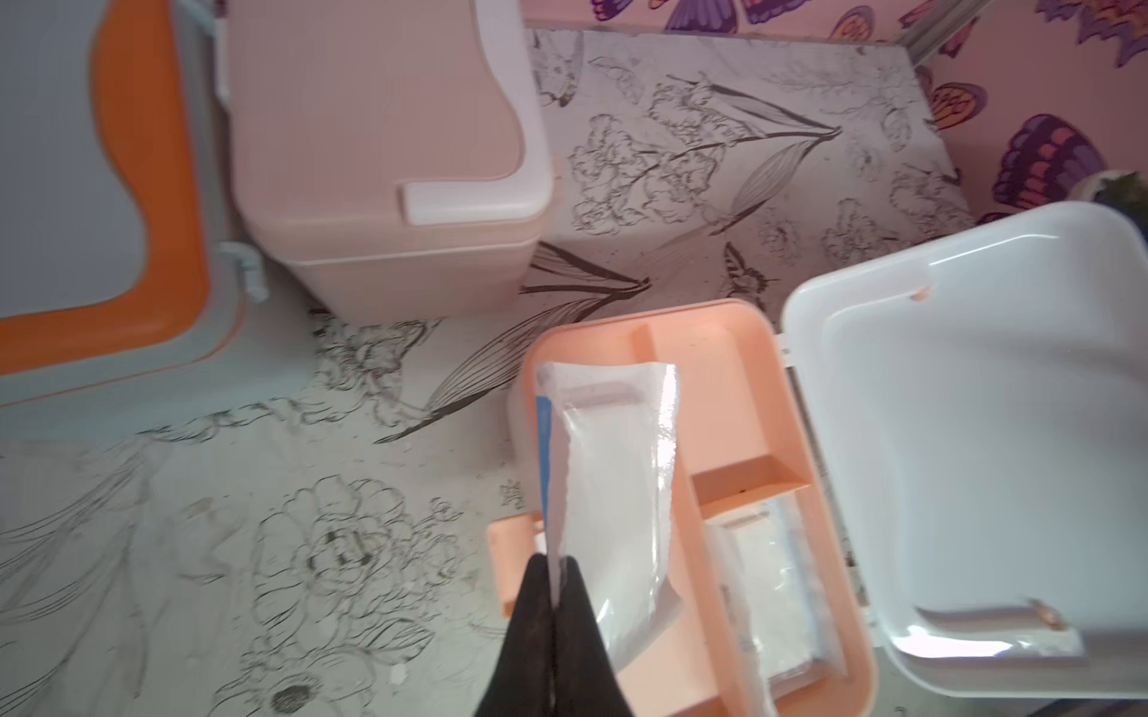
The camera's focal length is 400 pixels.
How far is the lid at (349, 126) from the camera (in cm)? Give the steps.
Actual size ≈ 14.3 cm
Endpoints: (233, 133), (540, 116)
Size in the image = √((540 − 233)² + (133 − 116)²) = 307 px
Distance from the camera = focal length × actual size ÷ size in the image = 400 × 14.3 ÷ 307 = 18.6 cm
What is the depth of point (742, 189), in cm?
43.8
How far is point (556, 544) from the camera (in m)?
0.091
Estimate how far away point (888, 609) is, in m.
0.217
